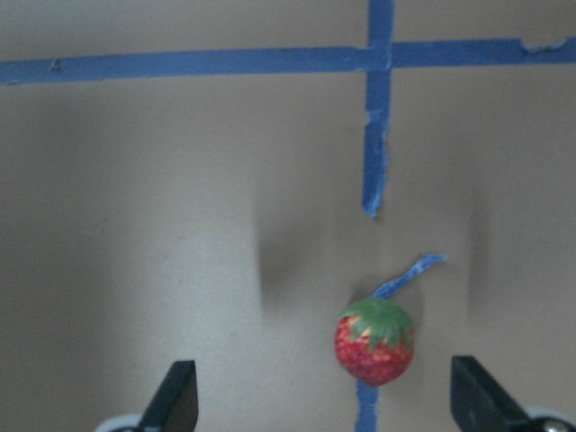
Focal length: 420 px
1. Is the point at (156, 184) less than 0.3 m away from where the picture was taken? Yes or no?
yes
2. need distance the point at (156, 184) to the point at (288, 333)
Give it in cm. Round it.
approx 9 cm
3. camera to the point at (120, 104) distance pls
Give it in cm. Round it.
About 18 cm.
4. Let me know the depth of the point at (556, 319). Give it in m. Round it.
I'd estimate 0.17 m.
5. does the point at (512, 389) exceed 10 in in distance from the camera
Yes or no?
no
